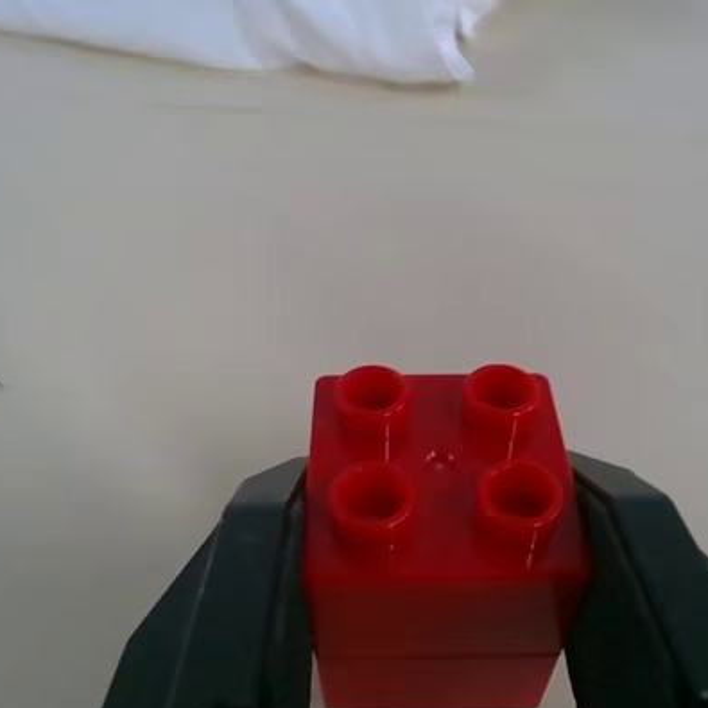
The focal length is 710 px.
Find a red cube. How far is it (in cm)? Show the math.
Location: (445, 536)
Endpoints: (305, 539), (581, 539)
Size in the image = 581 - 305 = 276 px
Actual size ≈ 3.0 cm
Depth = focal length · actual size / size in the image = 710 · 3.0 / 276 = 7.7 cm
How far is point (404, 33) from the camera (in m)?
0.24
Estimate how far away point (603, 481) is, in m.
0.08
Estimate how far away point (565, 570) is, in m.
0.07
